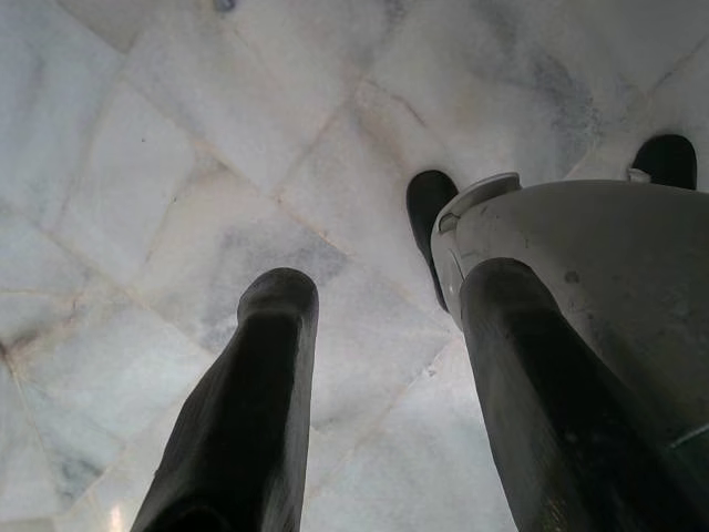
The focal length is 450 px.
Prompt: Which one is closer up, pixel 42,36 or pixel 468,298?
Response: pixel 468,298

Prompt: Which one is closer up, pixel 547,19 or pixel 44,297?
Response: pixel 547,19

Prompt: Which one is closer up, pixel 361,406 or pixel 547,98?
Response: pixel 547,98

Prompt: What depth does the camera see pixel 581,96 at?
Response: ~0.538 metres

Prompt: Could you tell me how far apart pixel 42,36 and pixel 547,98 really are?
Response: ~0.659 metres

